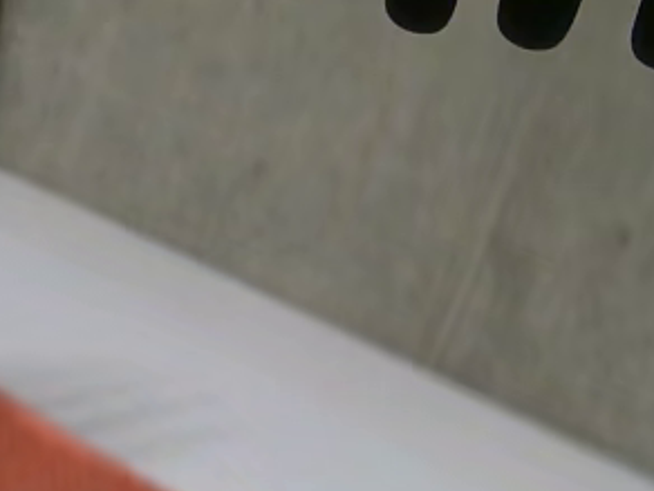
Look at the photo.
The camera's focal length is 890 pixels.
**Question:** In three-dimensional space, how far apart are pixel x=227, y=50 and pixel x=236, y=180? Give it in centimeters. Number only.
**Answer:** 11.5

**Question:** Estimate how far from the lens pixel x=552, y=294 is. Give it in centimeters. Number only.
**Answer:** 66.8

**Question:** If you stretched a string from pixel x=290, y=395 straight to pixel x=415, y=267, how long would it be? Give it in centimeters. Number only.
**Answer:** 21.5

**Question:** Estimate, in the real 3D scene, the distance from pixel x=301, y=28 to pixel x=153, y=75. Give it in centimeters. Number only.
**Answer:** 16.2

